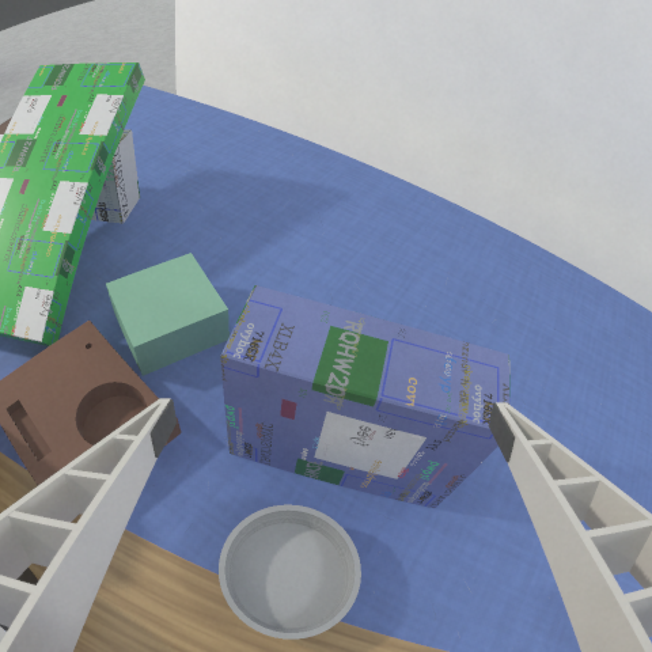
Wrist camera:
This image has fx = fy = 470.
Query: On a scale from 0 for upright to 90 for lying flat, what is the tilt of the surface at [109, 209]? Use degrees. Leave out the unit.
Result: 0
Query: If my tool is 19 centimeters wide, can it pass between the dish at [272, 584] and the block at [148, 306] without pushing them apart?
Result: No.
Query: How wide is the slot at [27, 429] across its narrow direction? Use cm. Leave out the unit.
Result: 1
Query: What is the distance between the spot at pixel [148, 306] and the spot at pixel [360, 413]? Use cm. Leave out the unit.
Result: 15
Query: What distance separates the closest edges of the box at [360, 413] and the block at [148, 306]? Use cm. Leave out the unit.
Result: 4
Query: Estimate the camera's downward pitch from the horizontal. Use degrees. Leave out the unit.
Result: 49
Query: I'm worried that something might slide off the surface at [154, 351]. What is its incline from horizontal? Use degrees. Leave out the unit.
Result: 90
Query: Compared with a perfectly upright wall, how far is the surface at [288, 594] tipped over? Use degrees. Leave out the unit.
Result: 90
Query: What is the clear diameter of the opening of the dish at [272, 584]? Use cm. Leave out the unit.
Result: 6
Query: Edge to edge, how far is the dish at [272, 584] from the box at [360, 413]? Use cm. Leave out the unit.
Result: 2
